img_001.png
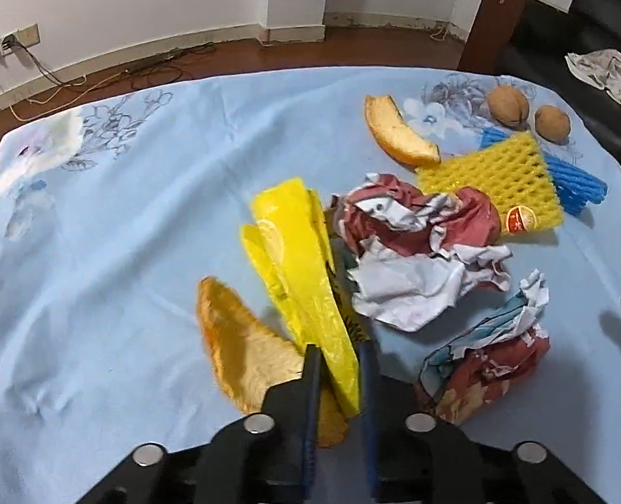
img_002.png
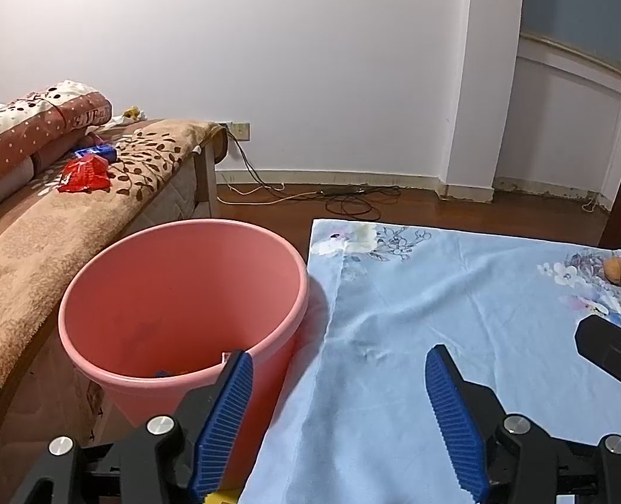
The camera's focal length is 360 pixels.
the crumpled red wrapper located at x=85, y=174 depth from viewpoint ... 0.515 m
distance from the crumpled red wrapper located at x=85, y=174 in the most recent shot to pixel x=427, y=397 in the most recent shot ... 0.588 m
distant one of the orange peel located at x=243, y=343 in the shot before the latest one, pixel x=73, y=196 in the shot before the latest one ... pixel x=73, y=196 in the shot before the latest one
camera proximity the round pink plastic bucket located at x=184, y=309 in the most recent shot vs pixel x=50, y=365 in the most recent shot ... pixel x=50, y=365 in the most recent shot
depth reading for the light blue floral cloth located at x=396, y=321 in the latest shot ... 0.314 m
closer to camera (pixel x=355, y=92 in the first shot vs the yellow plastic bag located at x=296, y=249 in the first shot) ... the yellow plastic bag located at x=296, y=249 in the first shot
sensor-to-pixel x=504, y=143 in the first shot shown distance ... 0.185 m
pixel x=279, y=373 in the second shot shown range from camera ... 0.271 m
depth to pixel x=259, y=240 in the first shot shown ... 0.149 m
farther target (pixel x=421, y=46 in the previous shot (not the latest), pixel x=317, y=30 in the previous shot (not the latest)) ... pixel x=421, y=46 in the previous shot (not the latest)
